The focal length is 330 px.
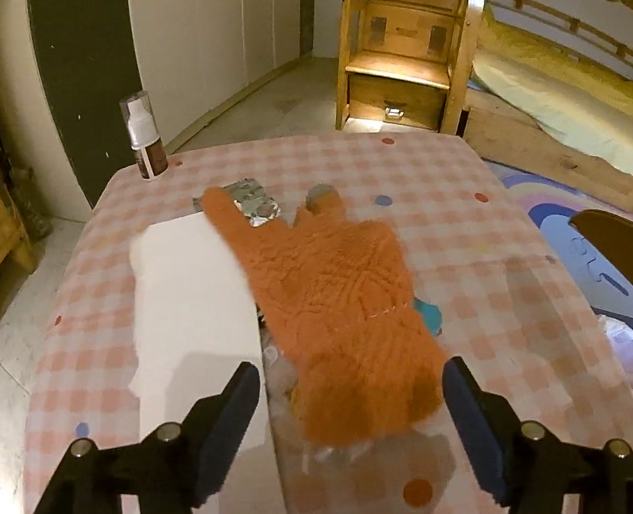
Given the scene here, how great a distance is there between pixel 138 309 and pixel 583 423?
30.6 cm

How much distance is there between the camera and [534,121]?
959 mm

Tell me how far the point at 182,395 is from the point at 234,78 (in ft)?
5.577

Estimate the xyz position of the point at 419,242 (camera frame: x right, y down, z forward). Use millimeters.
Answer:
(78, -12, 240)

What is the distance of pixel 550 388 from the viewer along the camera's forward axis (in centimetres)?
15.1

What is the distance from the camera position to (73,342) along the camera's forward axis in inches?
7.30

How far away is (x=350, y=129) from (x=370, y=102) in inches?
6.22

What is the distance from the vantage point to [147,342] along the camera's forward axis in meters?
0.184

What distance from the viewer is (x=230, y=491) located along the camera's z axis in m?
0.126

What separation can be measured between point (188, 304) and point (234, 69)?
1.652m

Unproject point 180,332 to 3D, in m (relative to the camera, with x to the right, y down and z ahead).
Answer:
(-0.085, 0.045, 0.185)

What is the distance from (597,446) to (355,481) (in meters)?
0.156

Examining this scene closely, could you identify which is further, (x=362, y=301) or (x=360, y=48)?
(x=360, y=48)

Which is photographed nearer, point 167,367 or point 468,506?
point 468,506

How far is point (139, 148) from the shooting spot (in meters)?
0.290

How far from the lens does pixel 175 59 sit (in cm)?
103.7

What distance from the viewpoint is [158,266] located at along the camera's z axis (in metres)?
0.209

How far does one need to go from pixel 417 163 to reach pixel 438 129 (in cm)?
113.5

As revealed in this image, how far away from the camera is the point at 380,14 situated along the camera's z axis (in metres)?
1.166

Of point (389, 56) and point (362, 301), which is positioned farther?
point (389, 56)

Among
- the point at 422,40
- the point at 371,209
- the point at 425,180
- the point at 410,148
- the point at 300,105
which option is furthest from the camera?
the point at 300,105

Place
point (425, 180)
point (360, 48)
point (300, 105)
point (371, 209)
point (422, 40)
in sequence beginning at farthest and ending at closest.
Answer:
point (300, 105), point (360, 48), point (422, 40), point (425, 180), point (371, 209)

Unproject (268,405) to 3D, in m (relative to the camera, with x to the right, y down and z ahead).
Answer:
(-0.027, 0.078, 0.159)
